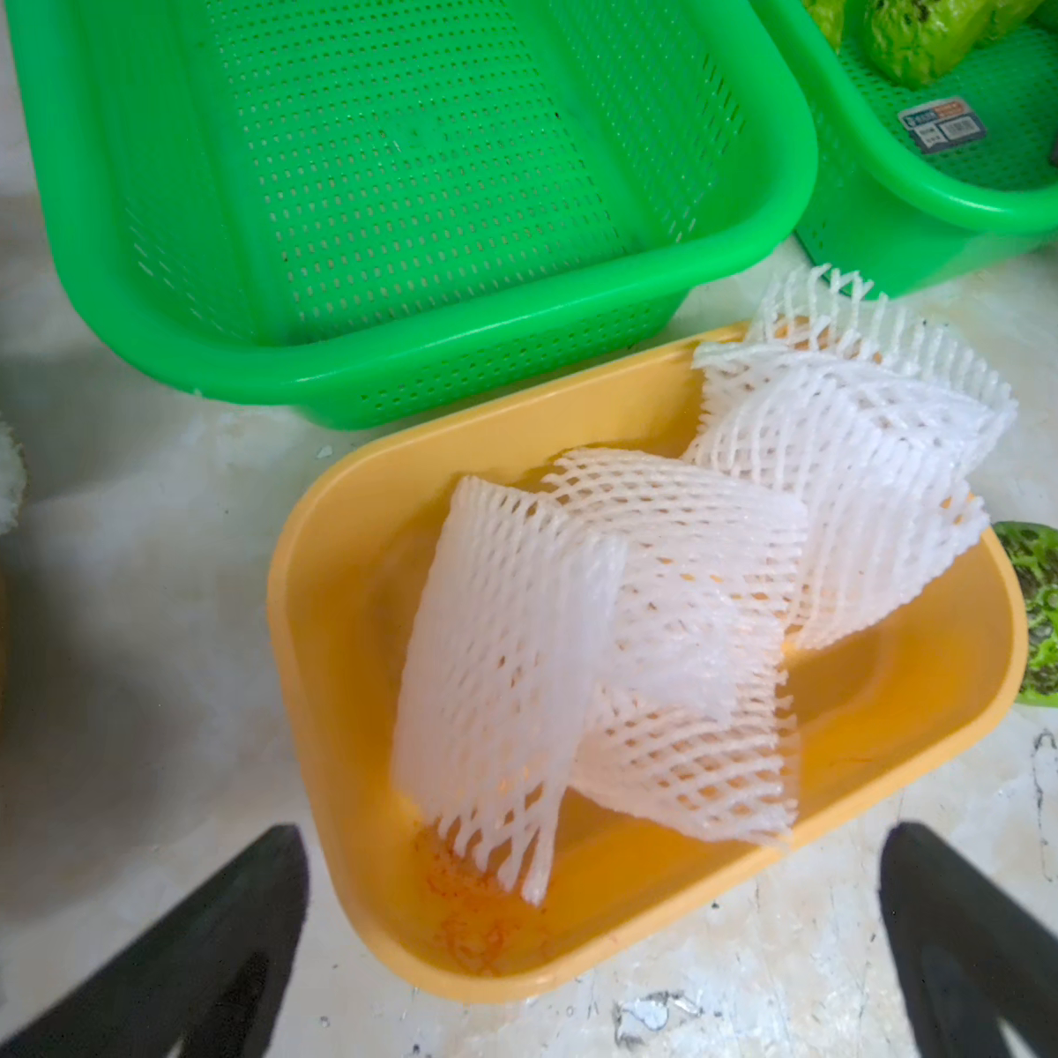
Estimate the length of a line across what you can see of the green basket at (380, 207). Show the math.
Real span ≈ 24.5 cm
Opposite edges: (45, 214), (799, 214)
Span in pixels = 799 - 45 = 754 px
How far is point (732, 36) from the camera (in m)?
0.246
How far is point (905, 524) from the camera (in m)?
0.192
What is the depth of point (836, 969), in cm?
22.8
